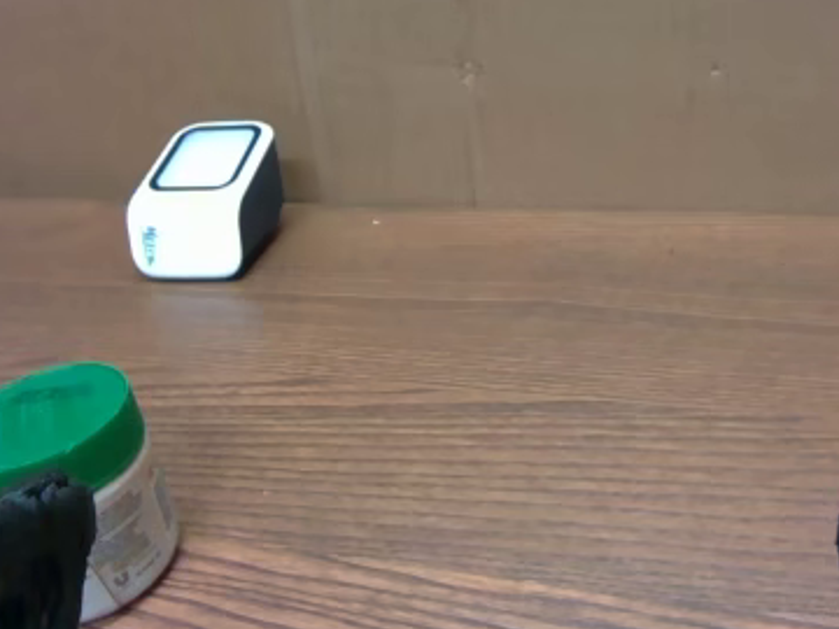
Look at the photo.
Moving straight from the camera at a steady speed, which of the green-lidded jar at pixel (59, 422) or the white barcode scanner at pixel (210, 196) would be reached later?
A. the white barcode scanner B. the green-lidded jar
A

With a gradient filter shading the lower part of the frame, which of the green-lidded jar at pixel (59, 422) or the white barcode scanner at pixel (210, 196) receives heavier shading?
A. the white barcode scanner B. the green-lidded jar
B

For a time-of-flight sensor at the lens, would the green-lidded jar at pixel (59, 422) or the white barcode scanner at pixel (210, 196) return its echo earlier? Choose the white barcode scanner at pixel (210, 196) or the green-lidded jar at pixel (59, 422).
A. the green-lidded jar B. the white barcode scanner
A

